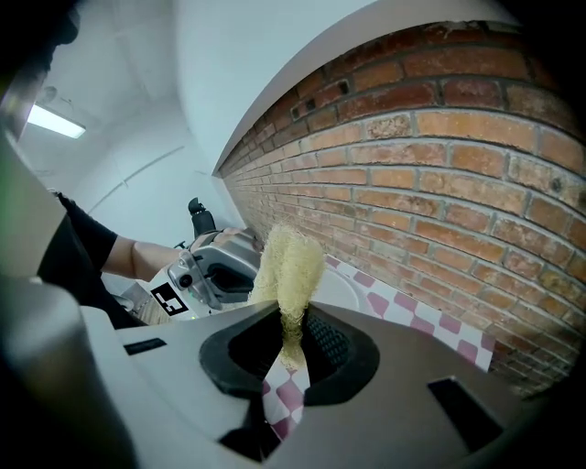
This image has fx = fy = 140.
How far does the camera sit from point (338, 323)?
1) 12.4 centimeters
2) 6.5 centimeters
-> 2
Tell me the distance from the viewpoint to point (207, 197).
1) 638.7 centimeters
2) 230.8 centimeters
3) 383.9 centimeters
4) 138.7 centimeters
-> 2
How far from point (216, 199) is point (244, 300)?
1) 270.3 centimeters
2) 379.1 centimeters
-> 1
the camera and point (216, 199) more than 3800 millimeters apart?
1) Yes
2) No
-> 2
